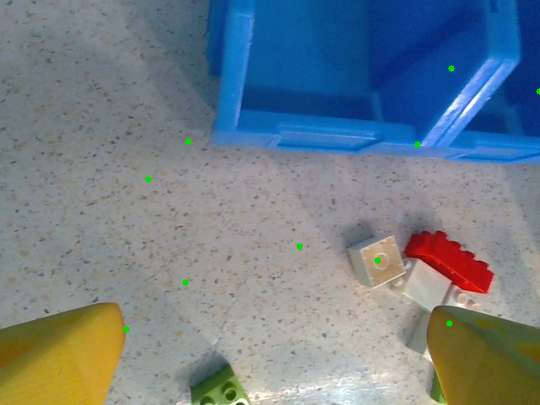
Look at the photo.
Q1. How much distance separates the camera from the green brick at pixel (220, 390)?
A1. ~8.5in.

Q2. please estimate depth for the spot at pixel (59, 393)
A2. ~2.7in.

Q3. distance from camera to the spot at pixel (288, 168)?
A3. ~10.2in.

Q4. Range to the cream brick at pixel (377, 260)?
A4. ~9.8in.

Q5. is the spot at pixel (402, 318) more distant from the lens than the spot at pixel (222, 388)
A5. Yes.

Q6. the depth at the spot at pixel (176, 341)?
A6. ~8.9in.

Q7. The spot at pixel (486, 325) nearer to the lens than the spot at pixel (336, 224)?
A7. Yes.

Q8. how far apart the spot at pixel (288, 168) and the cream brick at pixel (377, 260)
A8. ~3.9in.

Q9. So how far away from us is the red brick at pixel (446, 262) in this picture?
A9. ~10.1in.

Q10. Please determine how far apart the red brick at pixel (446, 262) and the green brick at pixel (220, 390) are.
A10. ~7.6in.

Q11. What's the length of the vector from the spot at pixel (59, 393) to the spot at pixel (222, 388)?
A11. ~6.8in.

